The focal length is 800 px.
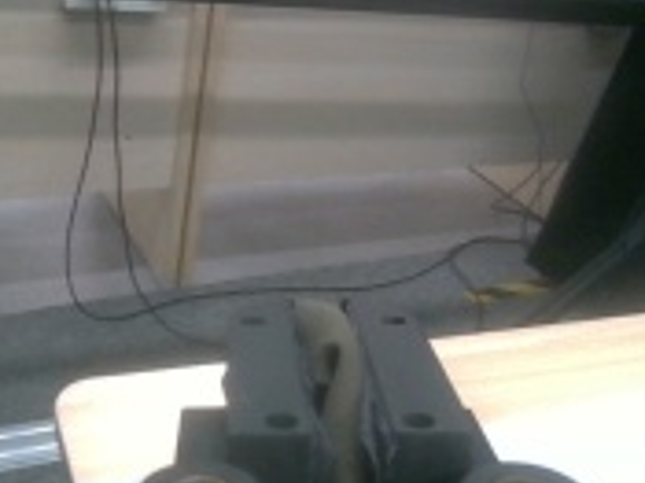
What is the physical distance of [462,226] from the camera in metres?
2.221

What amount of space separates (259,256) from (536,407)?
4.511 feet

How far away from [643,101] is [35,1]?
1.087 meters

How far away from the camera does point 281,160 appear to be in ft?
5.420

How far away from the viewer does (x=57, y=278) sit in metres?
1.603

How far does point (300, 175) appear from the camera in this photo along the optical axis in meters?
1.699

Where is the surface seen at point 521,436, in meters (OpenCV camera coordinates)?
(0.109, 0.109, 0.449)

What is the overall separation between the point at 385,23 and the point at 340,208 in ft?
2.097

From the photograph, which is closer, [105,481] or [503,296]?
[105,481]

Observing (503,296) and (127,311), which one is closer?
(127,311)

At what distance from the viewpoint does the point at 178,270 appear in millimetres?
1663

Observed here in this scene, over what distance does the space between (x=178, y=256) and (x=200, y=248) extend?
0.180 metres

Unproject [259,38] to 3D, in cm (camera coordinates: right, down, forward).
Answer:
(-11.9, -36.7, 149.1)

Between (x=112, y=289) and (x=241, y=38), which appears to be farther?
(x=112, y=289)

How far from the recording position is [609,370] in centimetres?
56.1

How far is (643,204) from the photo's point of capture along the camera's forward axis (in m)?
1.677

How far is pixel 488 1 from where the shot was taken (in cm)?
121.3
